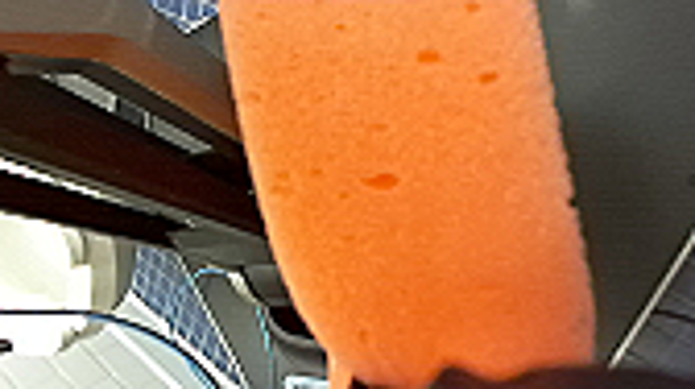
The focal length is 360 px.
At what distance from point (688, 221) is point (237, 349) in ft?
1.549

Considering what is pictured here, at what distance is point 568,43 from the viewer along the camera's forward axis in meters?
0.280

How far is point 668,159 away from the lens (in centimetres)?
25.6

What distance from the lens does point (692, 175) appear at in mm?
251

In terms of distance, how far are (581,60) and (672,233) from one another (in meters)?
0.144

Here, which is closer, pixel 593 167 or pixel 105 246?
pixel 593 167

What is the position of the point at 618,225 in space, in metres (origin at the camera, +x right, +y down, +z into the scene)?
(0.213, 0.021, 0.272)

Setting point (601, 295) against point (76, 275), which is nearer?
point (601, 295)

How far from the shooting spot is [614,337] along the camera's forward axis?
10.85 inches

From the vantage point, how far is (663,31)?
0.826 feet

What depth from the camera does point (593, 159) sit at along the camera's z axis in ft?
0.906

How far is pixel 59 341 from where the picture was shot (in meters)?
0.477

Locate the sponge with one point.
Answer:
(415, 188)

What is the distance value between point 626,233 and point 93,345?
46.90 inches

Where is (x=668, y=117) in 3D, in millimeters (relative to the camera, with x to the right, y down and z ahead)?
(234, -57, 254)

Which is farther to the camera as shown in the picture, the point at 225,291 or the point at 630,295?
the point at 225,291

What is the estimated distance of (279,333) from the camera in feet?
1.305

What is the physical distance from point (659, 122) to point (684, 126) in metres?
0.014
